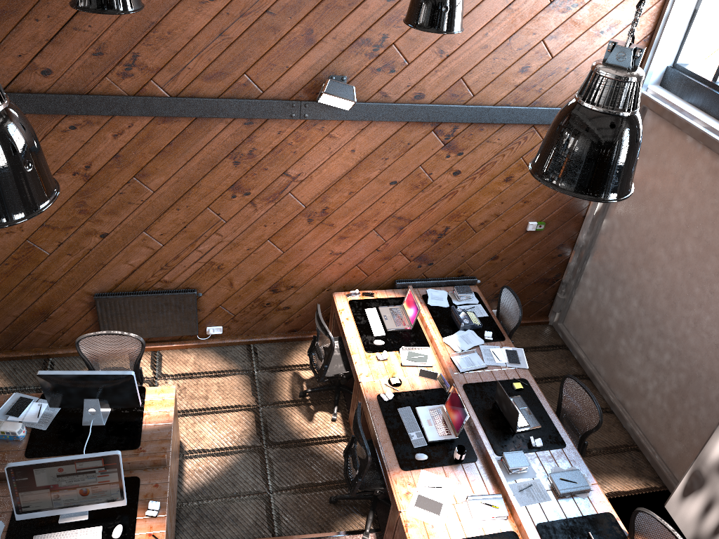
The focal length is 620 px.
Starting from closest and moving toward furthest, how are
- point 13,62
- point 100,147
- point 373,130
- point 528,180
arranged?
1. point 13,62
2. point 100,147
3. point 373,130
4. point 528,180

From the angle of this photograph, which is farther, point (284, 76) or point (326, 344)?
point (326, 344)

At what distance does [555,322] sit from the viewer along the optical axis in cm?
799

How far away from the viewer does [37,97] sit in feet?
16.7

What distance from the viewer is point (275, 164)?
5.96 meters

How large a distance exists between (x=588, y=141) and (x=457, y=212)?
4353 millimetres

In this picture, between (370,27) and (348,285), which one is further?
(348,285)

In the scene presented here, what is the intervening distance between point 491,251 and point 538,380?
158 centimetres

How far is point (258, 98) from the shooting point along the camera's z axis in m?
5.55

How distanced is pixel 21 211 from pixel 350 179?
173 inches

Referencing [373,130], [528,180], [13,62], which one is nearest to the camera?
[13,62]

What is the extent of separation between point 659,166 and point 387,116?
275 cm

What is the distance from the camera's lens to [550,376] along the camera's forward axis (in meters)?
7.29

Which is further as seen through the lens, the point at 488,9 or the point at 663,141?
the point at 663,141

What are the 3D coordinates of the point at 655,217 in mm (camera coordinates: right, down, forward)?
(2971, -525, 6251)

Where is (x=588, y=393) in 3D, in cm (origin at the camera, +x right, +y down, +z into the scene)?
(206, 111, 559)

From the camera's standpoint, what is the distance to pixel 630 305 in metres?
6.66

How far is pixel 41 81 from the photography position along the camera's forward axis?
5066 millimetres

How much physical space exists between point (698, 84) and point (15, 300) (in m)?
6.95

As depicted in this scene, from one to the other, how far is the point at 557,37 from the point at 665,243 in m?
2.26

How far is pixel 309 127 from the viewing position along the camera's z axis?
5.82 m

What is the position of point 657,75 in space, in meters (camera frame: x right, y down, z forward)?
(3.02, -1.97, 6.31)

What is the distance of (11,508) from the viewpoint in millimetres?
4432
